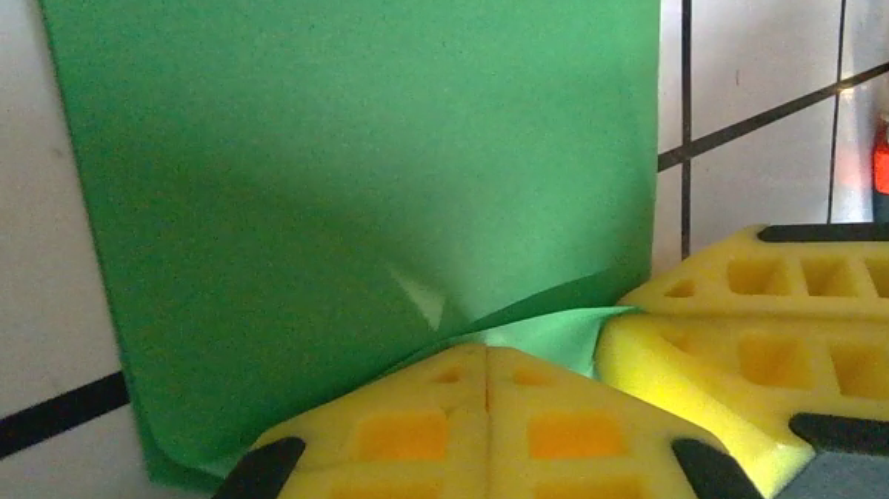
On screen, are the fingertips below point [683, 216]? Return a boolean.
True

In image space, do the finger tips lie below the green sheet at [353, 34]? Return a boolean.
True

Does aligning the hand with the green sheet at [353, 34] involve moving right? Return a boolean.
False

